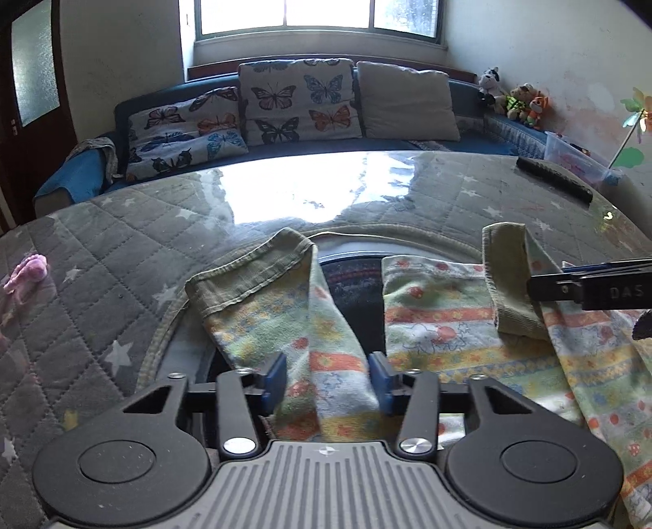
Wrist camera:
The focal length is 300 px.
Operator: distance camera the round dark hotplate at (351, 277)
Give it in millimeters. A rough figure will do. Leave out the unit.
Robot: 230
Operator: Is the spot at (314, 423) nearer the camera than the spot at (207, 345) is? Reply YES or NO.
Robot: YES.
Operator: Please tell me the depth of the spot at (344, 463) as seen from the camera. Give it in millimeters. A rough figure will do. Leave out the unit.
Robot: 57
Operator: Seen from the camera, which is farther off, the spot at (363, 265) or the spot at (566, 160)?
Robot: spot at (566, 160)
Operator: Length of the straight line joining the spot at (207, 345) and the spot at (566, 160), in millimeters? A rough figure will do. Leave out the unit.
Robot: 1674
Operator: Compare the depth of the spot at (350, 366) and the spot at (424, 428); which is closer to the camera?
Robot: spot at (424, 428)
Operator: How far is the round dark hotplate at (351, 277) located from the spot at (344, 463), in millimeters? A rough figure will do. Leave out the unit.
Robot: 179
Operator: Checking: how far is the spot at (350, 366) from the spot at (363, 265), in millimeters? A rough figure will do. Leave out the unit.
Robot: 109
